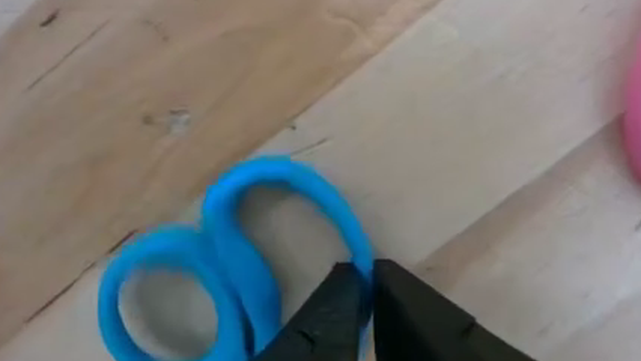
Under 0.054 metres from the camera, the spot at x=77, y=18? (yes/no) No
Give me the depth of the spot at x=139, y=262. I'd estimate 9.7 centimetres.
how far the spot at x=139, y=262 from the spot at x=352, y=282 Estimated: 4.3 centimetres.
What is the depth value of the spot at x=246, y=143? 9.5 centimetres, roughly.
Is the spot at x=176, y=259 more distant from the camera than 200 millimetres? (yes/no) No
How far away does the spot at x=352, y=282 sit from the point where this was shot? That's 9.2 centimetres.
